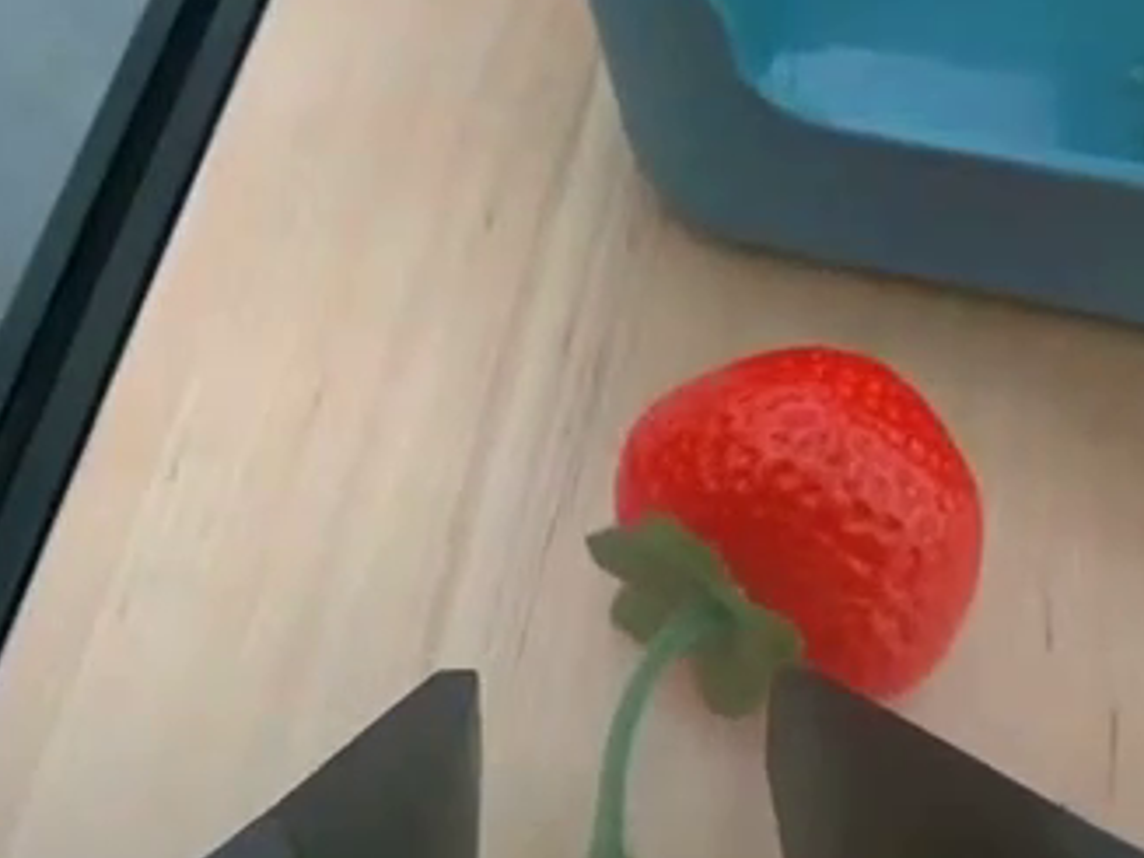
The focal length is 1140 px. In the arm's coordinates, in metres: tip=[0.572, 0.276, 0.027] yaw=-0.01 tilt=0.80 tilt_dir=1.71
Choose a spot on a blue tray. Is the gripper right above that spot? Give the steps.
Blue tray: at (960, 85)
Going straight down, the gripper lands at: (659, 768)
Offset right in the picture: about 0.048 m
Offset up in the picture: about 0.097 m
Picture right, in the arm's axes = (cos(yaw), sin(yaw)) = (cos(-0.01), sin(-0.01)) = (1.000, -0.010)
Picture up, in the arm's axes = (-sin(yaw), cos(yaw)) = (0.010, 1.000)
Move = offset right * picture right + offset up * picture up = 0.048 * (1.000, -0.010) + 0.097 * (0.010, 1.000) = (0.049, 0.097) m
Goal = tip + move = (0.572, 0.276) + (0.049, 0.097) = (0.621, 0.373) m
Length of the move = sqrt(0.049^2 + 0.097^2) = 0.109 m
Lined up (within 0.02 m)? 0.109 >= 0.02, so no
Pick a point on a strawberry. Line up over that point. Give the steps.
Strawberry: at (799, 530)
Going straight down, the gripper lands at: (659, 768)
Offset right in the picture: about 0.016 m
Offset up in the picture: about 0.016 m
Picture right, in the arm's axes = (cos(yaw), sin(yaw)) = (cos(-0.01), sin(-0.01)) = (1.000, -0.010)
Picture up, in the arm's axes = (-sin(yaw), cos(yaw)) = (0.010, 1.000)
Move = offset right * picture right + offset up * picture up = 0.016 * (1.000, -0.010) + 0.016 * (0.010, 1.000) = (0.016, 0.016) m
Goal = tip + move = (0.572, 0.276) + (0.016, 0.016) = (0.588, 0.292) m
Length of the move = sqrt(0.016^2 + 0.016^2) = 0.023 m
Lined up before moving (within 0.02 m)? 0.023 >= 0.02, so no
